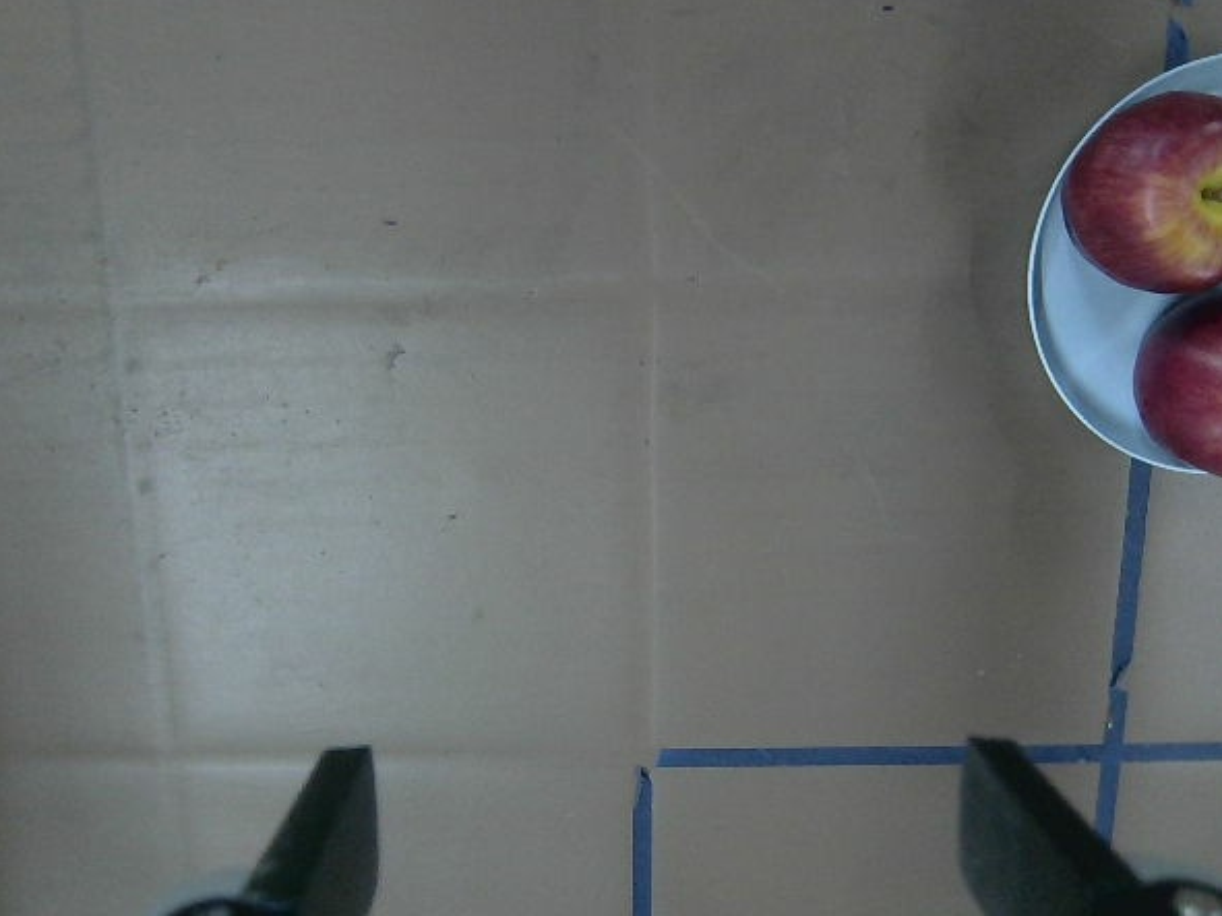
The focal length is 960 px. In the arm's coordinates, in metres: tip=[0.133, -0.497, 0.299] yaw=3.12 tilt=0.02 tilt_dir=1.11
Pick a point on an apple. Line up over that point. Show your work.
Apple: at (1154, 201)
Where the gripper would land: (628, 464)
Offset right in the image ≈ 0.201 m
Offset up in the image ≈ 0.111 m
Image right, in the arm's axes = (cos(yaw), sin(yaw)) = (cos(3.12), sin(3.12)) = (-1.000, 0.022)
Image up, in the arm's axes = (-sin(yaw), cos(yaw)) = (-0.022, -1.000)
Move = offset right × image right + offset up × image up = 0.201 × (-1.000, 0.022) + 0.111 × (-0.022, -1.000) = (-0.203, -0.107) m
New position = tip + move = (0.133, -0.497) + (-0.203, -0.107) = (-0.070, -0.604) m
Length of the move = √((-0.203)² + (-0.107)²) = 0.229 m
Lined up before the move (within 0.02 m)? 0.229 ≥ 0.02, so no
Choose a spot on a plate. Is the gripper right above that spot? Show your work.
Plate: at (1090, 321)
Where the gripper would land: (628, 464)
Offset right in the image ≈ 0.211 m
Offset up in the image ≈ 0.064 m
Image right, in the arm's axes = (cos(yaw), sin(yaw)) = (cos(3.12), sin(3.12)) = (-1.000, 0.022)
Image up, in the arm's axes = (-sin(yaw), cos(yaw)) = (-0.022, -1.000)
Move = offset right × image right + offset up × image up = 0.211 × (-1.000, 0.022) + 0.064 × (-0.022, -1.000) = (-0.212, -0.059) m
New position = tip + move = (0.133, -0.497) + (-0.212, -0.059) = (-0.079, -0.556) m
Length of the move = √((-0.212)² + (-0.059)²) = 0.220 m
Lined up (within 0.02 m)? 0.220 ≥ 0.02, so no
